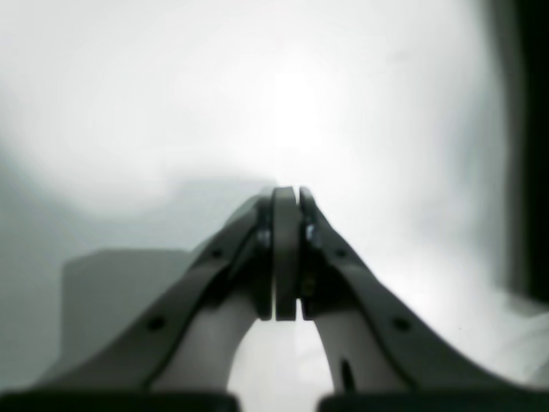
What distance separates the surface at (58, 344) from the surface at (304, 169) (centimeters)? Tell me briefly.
Measured in 3D, the distance from the surface at (58, 344) to the surface at (304, 169) is 11.7 cm.
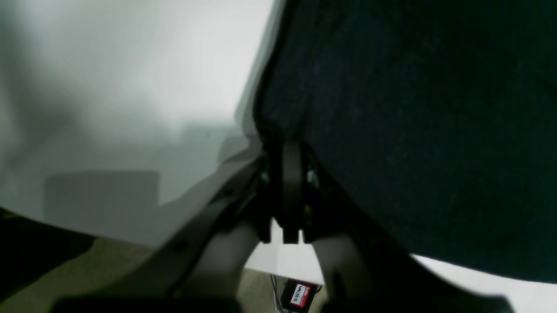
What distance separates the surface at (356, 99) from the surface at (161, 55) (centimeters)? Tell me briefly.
Measured in 3D, the distance from the surface at (356, 99) to the surface at (161, 55) is 10.1 cm.
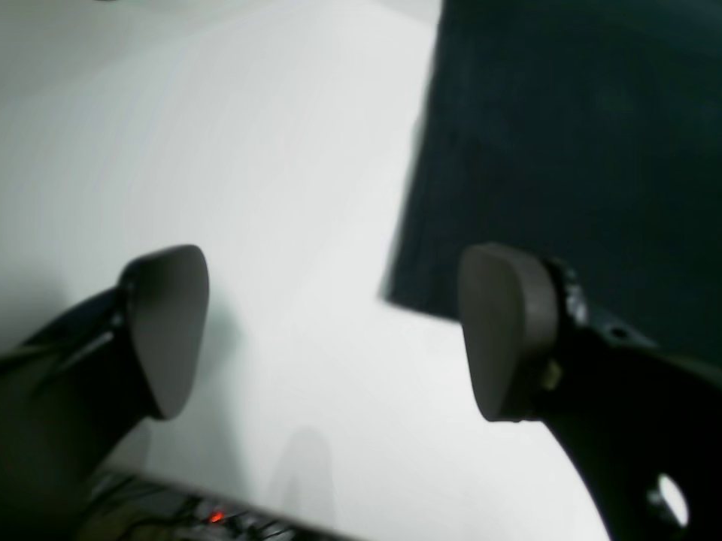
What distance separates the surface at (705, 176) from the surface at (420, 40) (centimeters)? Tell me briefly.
Measured in 3D, the distance from the surface at (705, 176) to the surface at (420, 40) is 24.1 cm.
